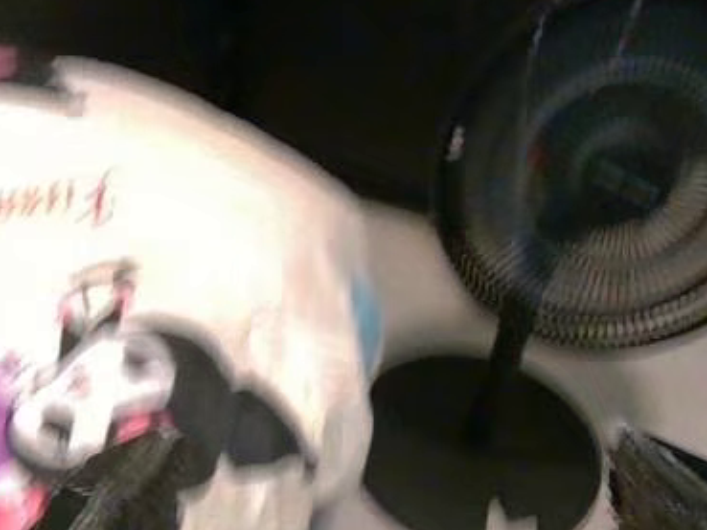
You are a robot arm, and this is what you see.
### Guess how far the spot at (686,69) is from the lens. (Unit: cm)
Close to 64.6 cm.

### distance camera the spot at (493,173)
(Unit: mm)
Around 707 mm.

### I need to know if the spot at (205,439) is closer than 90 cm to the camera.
yes

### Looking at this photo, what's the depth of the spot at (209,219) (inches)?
Roughly 23.0 in.

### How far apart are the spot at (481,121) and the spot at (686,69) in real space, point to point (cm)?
Straight line: 16.0 cm.

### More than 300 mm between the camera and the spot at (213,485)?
yes

